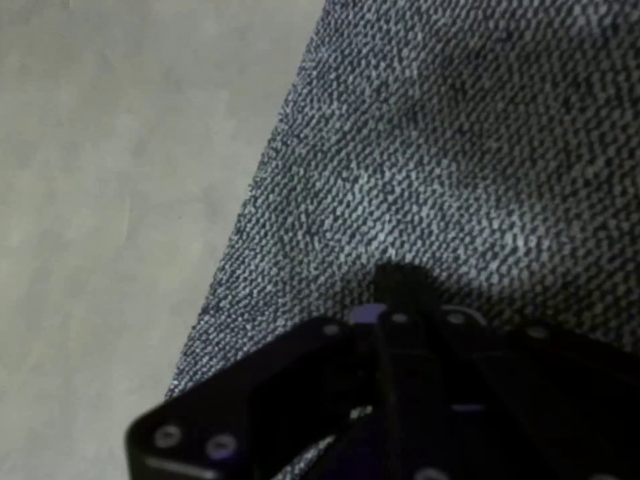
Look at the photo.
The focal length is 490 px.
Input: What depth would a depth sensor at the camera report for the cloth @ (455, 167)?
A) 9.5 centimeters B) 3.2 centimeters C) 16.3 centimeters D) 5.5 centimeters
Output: C) 16.3 centimeters
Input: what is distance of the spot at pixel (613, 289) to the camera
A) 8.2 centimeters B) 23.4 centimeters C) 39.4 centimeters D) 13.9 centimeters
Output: D) 13.9 centimeters
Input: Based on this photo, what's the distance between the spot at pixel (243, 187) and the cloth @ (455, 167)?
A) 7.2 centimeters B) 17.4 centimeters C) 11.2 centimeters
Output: C) 11.2 centimeters
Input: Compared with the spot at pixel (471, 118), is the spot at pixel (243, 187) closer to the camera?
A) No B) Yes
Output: A) No
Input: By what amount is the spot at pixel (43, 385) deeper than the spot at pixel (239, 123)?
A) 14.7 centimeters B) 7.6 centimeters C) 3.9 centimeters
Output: C) 3.9 centimeters
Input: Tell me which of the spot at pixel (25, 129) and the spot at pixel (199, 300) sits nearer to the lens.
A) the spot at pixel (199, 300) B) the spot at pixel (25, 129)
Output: A) the spot at pixel (199, 300)
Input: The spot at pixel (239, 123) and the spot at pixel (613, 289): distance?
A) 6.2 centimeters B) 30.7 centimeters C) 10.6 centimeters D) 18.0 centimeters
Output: D) 18.0 centimeters
